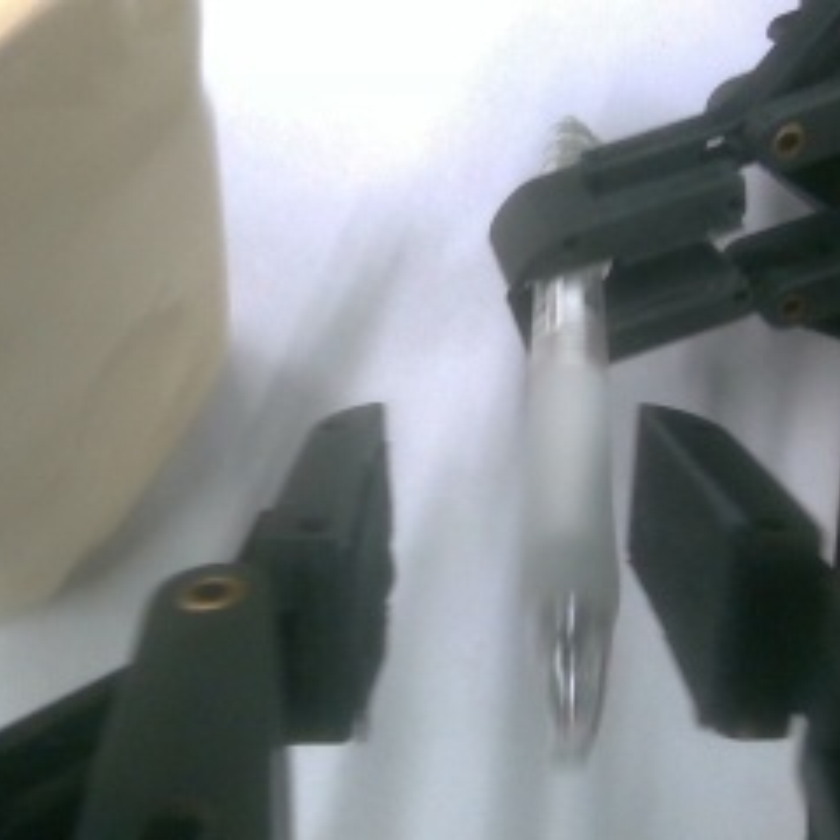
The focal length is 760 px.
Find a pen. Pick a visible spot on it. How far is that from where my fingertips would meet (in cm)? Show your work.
Where the fingertips would meet: at (502, 470), depth ≈ 11.4 cm
Pen: at (575, 351), depth ≈ 13.2 cm
Ahead = object depth - fingertip depth = 13.2 - 11.4 = 1.8 cm
Right of the fingertips ≈ 1.4 cm
Down from the fingertips ≈ -1.9 cm
Total distance = √(ahead² + right² + down²) = √(1.8² + 1.4² + (-1.9)²) = 3.0 cm
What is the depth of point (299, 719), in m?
0.073
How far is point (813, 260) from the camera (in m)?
0.141
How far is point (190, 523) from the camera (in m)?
0.158
